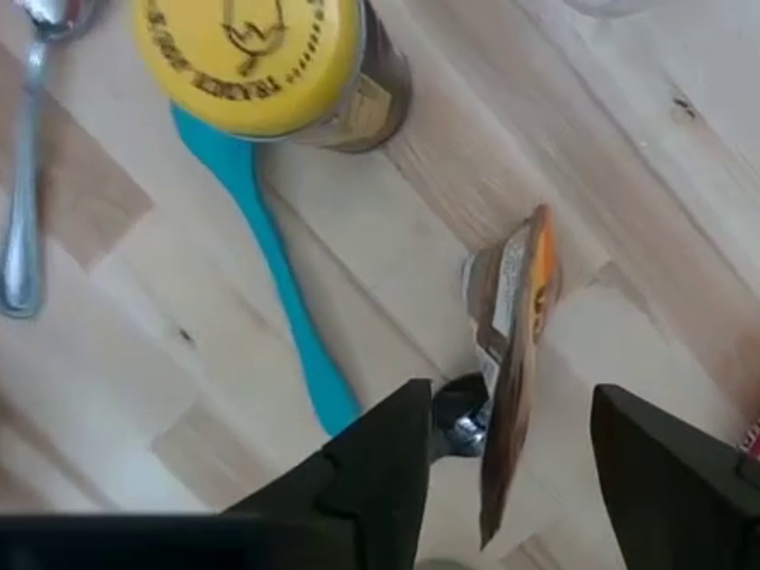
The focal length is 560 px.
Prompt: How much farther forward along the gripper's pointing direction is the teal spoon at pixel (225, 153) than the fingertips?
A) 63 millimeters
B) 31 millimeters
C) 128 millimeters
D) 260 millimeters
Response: C)

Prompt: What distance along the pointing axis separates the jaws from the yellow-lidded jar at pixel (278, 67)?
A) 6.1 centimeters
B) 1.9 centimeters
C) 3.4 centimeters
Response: C)

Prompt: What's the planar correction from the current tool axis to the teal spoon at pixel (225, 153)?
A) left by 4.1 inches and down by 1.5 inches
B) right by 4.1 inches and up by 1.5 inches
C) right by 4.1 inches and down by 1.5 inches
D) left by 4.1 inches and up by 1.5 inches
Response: D)

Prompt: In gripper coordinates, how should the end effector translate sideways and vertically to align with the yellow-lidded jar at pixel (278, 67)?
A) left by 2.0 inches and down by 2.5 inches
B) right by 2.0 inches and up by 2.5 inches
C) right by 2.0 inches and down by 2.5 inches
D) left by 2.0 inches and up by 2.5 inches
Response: D)

